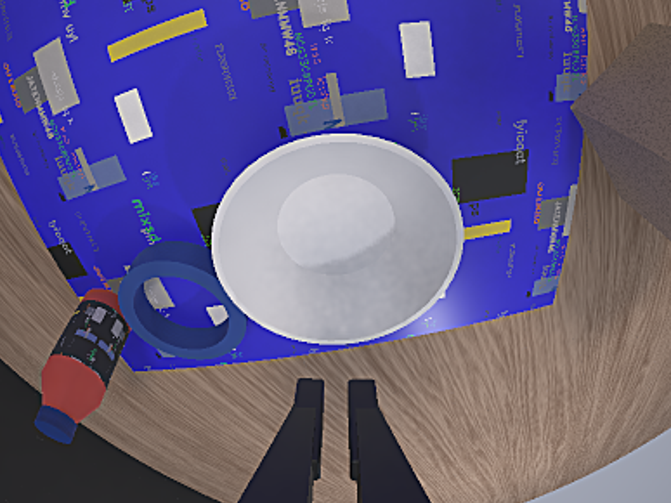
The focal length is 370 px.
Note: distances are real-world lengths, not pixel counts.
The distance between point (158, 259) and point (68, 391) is 12 centimetres.
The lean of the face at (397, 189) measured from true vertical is 45°.
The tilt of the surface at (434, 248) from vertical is 42°.
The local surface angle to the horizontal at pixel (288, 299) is 47°.
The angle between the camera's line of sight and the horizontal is 55°.
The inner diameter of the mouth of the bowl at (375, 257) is 14 centimetres.
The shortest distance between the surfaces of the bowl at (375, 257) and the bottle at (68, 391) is 12 centimetres.
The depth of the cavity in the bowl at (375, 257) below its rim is 3 centimetres.
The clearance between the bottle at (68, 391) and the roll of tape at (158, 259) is 1 centimetre.
